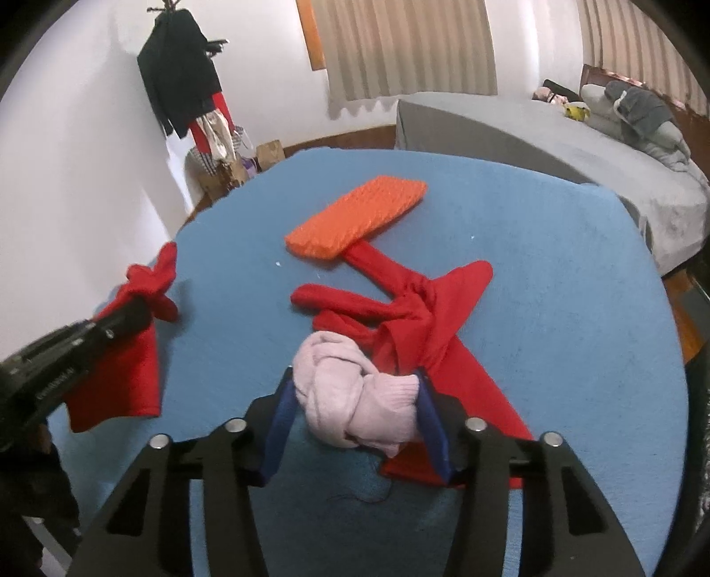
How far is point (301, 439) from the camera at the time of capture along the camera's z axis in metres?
0.121

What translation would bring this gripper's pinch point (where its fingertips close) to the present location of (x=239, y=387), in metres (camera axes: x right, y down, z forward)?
(-0.070, 0.014, 0.018)

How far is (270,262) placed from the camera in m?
0.228

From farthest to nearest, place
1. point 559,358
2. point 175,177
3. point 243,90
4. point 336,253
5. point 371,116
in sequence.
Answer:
point 371,116 → point 243,90 → point 175,177 → point 336,253 → point 559,358

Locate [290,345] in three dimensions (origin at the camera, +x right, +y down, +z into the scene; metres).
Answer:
(-0.040, 0.026, 0.163)

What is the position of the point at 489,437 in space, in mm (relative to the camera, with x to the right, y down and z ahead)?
(39, 39, 66)

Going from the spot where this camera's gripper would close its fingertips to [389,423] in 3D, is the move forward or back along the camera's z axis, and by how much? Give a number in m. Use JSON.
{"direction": "back", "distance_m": 0.034}

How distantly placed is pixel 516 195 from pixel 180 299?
36.1 cm

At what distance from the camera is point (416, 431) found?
0.316 feet

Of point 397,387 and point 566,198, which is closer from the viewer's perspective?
point 397,387

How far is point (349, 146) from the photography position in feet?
6.901

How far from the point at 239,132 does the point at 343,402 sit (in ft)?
6.323

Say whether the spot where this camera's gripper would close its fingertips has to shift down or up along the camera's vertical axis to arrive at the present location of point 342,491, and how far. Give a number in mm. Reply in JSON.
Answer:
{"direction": "down", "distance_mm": 48}

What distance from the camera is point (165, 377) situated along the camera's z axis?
160mm

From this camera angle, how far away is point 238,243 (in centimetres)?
26.8

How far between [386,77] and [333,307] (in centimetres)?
236.0

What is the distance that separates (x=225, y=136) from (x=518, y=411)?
171.7 centimetres

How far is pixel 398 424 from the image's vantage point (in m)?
0.095

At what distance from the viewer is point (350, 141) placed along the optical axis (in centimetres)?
206.8

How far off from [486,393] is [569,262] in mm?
142

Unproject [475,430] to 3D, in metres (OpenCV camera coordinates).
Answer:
(0.036, 0.038, 0.070)

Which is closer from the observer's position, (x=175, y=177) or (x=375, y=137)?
(x=175, y=177)

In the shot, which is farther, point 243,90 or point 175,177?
point 243,90

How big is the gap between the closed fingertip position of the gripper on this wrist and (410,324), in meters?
0.036

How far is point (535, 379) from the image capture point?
0.118 metres

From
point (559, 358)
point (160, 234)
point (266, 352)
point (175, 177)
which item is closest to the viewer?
point (559, 358)

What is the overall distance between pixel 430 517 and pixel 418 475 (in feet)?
0.070
